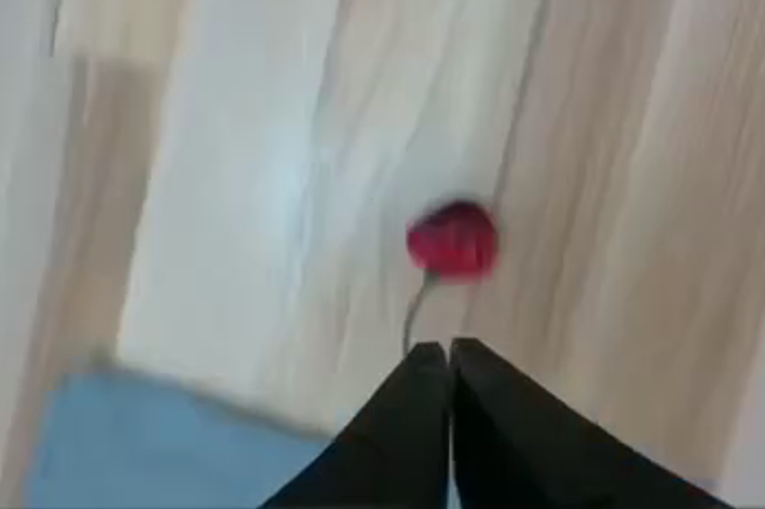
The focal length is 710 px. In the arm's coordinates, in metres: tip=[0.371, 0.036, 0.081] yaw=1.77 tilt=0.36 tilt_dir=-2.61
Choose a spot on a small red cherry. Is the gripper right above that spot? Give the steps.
Small red cherry: pixel (450, 242)
Going straight down, the gripper lands at: (455, 314)
Error right in the picture ≈ -0.002 m
Error up in the picture ≈ 0.020 m
Picture right, in the arm's axes = (cos(yaw), sin(yaw)) = (cos(1.77), sin(1.77)) = (-0.198, 0.980)
Picture up, in the arm's axes = (-sin(yaw), cos(yaw)) = (-0.980, -0.198)
Move = error right × picture right + error up × picture up = -0.002 × (-0.198, 0.980) + 0.020 × (-0.980, -0.198) = (-0.019, -0.006) m
New position = tip + move = (0.371, 0.036) + (-0.019, -0.006) = (0.352, 0.030) m
Length of the move = √((-0.019)² + (-0.006)²) = 0.01992 m
Lined up (within 0.02 m)? 0.01992 < 0.02, so yes
